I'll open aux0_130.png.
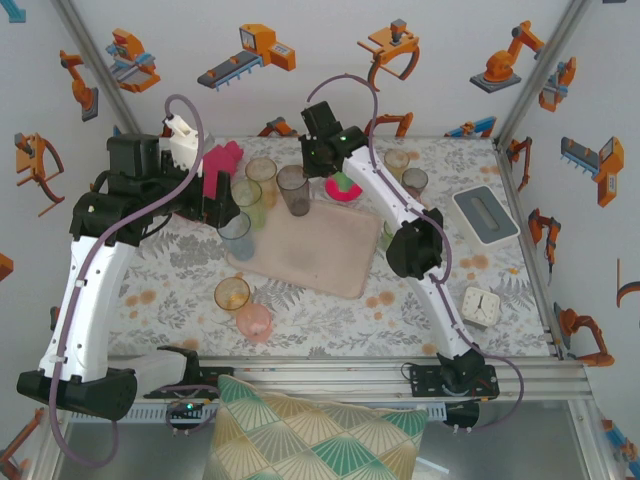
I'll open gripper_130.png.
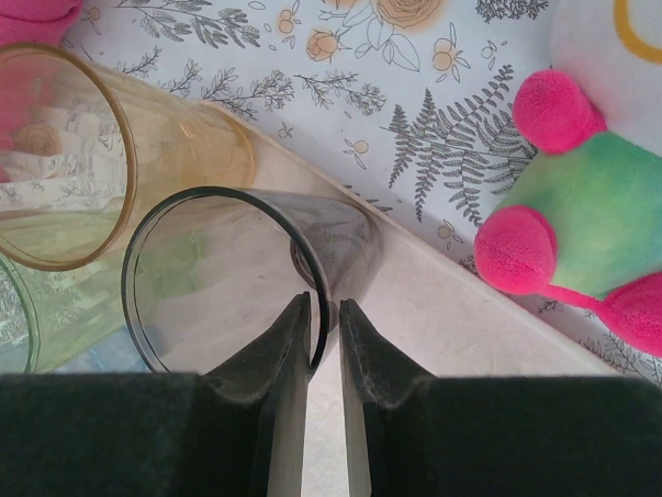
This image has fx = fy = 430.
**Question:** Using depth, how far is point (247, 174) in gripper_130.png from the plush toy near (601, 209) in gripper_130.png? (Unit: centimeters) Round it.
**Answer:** Estimated: 19 cm.

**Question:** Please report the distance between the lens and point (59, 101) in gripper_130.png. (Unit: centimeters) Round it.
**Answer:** That's 17 cm.

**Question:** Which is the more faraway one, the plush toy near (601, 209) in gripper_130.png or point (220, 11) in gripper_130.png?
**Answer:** Point (220, 11) in gripper_130.png.

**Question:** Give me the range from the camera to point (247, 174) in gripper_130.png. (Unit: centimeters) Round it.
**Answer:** It's roughly 27 cm from the lens.

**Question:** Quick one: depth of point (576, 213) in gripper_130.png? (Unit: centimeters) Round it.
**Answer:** I'd estimate 19 cm.

